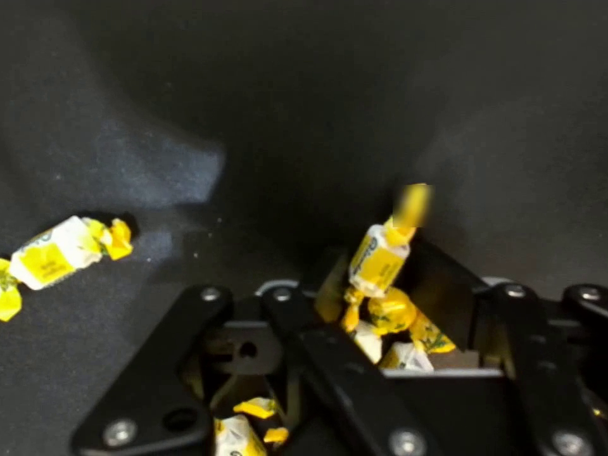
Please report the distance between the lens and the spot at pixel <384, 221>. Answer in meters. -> approx. 0.164 meters
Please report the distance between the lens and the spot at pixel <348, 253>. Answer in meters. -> approx. 0.164 meters
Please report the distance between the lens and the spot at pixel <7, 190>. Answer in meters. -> approx. 0.149 meters
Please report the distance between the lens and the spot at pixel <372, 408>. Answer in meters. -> approx. 0.076 meters
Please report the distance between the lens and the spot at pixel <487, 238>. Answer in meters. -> approx. 0.170 meters
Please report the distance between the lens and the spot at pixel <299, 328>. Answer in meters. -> approx. 0.108 meters
